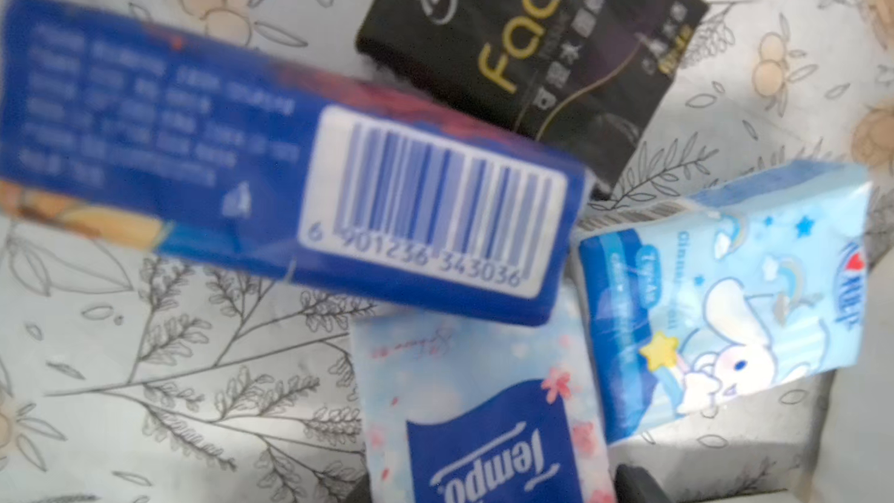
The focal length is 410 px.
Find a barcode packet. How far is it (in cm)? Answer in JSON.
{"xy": [178, 144], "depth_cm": 5.1}
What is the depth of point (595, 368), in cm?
9.5
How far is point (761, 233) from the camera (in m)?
0.090
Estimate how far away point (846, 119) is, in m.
0.124
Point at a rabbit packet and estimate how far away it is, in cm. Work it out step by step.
Position in the image: (723, 289)
Edges: (590, 332), (864, 257)
Size in the image = √((864 − 590)² + (332 − 257)²) = 284 px
Actual size ≈ 6.7 cm
Depth = focal length × actual size ÷ size in the image = 410 × 6.7 ÷ 284 = 9.7 cm
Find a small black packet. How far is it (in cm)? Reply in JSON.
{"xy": [529, 16], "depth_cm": 8.0}
